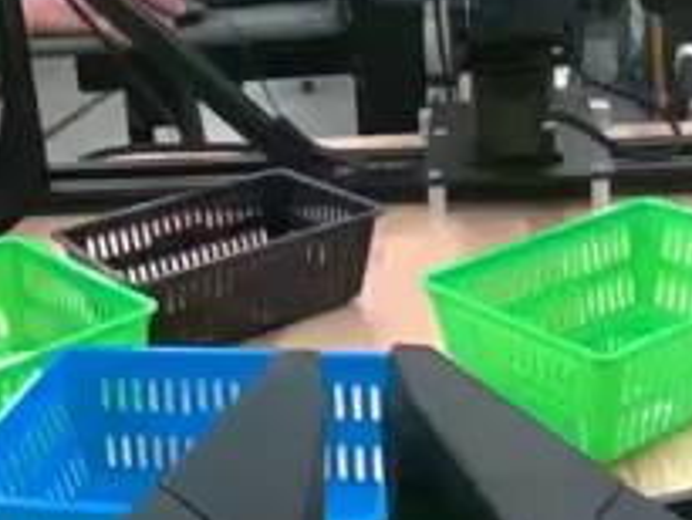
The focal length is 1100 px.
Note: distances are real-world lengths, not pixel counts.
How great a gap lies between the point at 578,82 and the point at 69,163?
0.375 meters

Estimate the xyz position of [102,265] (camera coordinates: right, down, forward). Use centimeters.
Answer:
(-13.4, 0.2, 59.3)

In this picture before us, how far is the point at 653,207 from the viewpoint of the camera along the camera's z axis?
565mm

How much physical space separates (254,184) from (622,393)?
29.3 cm

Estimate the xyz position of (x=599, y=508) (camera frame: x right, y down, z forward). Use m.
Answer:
(0.016, 0.016, 0.074)

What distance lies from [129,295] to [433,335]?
0.546 feet

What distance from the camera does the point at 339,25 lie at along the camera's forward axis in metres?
1.223

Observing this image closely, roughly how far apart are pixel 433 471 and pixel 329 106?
45.16 inches

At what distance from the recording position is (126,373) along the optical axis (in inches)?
17.11

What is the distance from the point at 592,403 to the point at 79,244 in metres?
0.303

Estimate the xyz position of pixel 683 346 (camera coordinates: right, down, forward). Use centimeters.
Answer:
(13.3, 3.4, 45.1)

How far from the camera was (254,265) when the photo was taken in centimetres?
57.8

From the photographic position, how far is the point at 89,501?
437 mm

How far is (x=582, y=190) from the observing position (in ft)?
2.461

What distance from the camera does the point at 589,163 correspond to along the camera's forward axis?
74.5cm

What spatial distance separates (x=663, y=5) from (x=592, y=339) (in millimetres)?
198

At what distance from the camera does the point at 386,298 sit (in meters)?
0.625

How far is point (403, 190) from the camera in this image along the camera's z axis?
77.3cm
